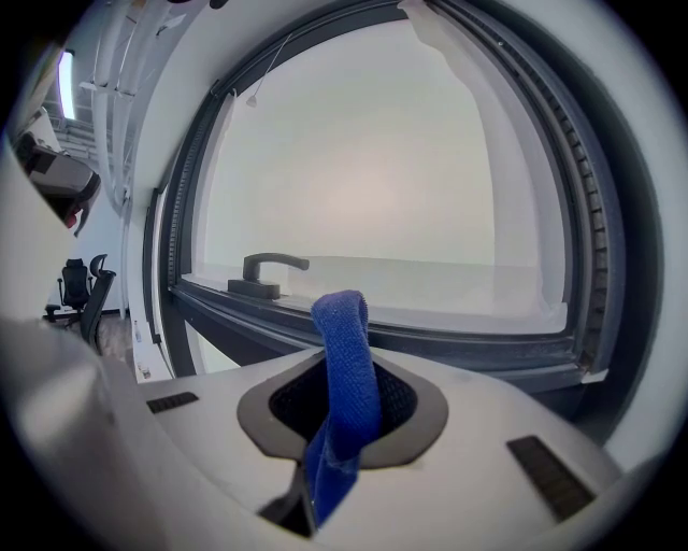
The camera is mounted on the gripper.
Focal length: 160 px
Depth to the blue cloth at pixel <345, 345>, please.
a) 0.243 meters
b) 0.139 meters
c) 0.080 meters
c)
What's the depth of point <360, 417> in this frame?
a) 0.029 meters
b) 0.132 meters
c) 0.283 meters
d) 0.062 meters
d)
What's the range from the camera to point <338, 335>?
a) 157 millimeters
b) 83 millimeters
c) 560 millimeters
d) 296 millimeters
b)
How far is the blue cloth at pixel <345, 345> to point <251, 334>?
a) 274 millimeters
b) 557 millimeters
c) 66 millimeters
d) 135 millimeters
d)
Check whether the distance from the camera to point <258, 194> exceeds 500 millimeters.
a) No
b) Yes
a)
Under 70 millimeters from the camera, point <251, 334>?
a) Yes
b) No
b)
